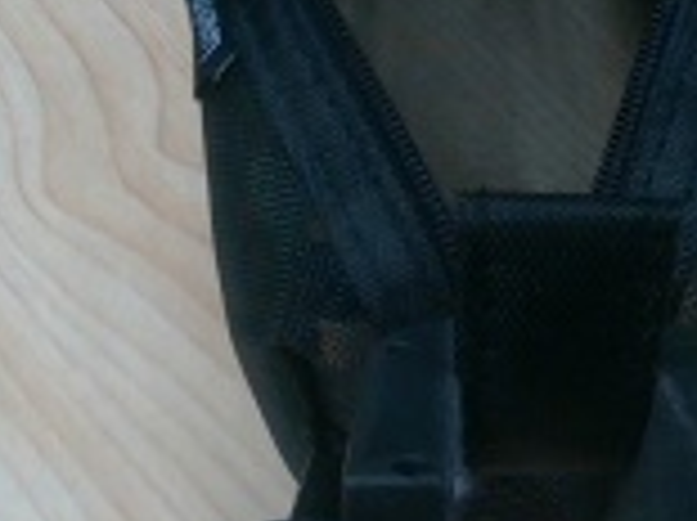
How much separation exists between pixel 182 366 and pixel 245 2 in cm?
8.9

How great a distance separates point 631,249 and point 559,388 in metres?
0.01

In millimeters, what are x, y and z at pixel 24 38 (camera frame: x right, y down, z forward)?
(-76, -52, 247)

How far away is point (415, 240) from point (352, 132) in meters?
0.01

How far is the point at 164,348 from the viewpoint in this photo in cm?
18.2

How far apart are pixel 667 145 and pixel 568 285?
0.02 meters

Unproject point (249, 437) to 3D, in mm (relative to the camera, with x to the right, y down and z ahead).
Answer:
(-17, 31, 167)

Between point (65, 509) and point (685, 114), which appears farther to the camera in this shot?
point (65, 509)

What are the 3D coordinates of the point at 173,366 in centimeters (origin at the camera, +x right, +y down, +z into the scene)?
(-3.1, 1.9, 17.9)

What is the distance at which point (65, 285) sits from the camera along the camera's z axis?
0.639 feet

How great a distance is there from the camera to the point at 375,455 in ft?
0.25

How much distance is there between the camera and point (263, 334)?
101mm

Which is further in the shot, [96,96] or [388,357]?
[96,96]

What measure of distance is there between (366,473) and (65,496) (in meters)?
0.11

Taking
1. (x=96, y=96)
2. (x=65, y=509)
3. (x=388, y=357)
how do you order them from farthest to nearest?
(x=96, y=96), (x=65, y=509), (x=388, y=357)

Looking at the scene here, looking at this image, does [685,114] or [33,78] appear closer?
[685,114]

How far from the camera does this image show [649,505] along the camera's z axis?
8.7 cm

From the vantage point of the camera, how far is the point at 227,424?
0.17 meters

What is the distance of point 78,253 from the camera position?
19.9 centimetres

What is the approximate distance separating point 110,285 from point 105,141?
4.1 cm

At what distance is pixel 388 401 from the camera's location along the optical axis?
8.3 centimetres

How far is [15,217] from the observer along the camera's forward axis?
208 mm

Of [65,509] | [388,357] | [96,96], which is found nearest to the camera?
[388,357]
